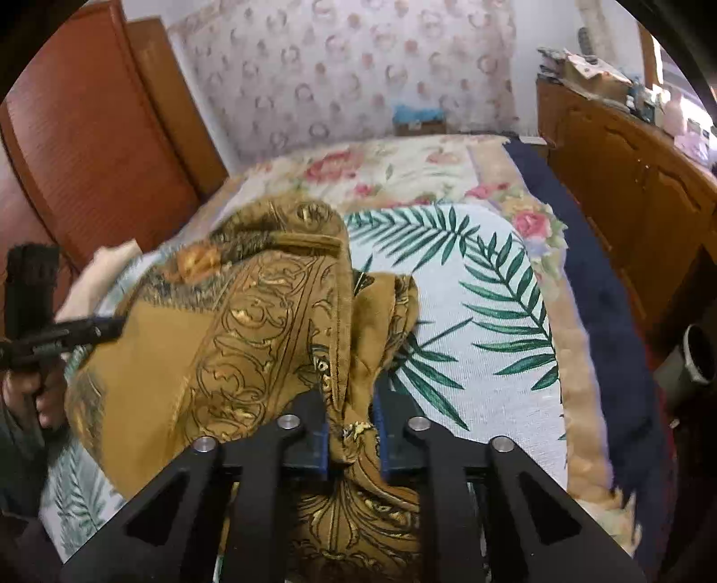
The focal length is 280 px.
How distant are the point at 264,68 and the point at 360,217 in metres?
1.983

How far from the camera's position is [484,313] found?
5.56 inches

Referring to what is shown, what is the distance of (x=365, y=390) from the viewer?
0.332ft

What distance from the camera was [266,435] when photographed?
0.230 ft

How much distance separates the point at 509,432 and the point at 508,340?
0.049m

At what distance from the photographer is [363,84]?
1.417m

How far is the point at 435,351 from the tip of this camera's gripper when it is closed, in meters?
0.044

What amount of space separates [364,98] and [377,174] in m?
1.076

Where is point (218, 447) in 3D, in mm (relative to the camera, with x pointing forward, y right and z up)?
(64, -38, -43)

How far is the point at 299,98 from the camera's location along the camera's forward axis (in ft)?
5.037

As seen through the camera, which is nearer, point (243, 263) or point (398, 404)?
point (398, 404)

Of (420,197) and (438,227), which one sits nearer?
(438,227)

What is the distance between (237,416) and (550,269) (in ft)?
1.905

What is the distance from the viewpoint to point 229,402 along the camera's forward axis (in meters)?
0.101

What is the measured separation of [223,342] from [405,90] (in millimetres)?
1924

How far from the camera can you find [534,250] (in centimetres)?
49.4

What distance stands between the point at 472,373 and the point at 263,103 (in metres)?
2.161

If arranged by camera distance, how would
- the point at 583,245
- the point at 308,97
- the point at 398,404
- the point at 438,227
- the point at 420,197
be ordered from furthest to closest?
1. the point at 308,97
2. the point at 420,197
3. the point at 583,245
4. the point at 438,227
5. the point at 398,404

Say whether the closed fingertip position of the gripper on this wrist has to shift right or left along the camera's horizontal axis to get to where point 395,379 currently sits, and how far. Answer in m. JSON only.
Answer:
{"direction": "right", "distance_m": 0.021}

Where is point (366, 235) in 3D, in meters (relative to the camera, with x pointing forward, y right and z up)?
(0.213, 0.012, 0.048)

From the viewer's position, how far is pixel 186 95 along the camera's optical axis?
1364 mm

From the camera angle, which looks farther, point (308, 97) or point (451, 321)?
point (308, 97)

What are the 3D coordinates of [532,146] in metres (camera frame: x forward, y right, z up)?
(1.338, 1.203, 1.000)

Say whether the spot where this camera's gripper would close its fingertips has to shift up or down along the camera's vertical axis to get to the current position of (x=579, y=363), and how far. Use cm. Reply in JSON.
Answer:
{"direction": "down", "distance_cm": 6.9}

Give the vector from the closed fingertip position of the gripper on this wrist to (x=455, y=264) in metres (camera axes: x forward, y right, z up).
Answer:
(0.041, 0.067, 0.058)

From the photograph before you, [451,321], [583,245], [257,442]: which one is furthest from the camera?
[583,245]

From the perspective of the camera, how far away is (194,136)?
1.550 m
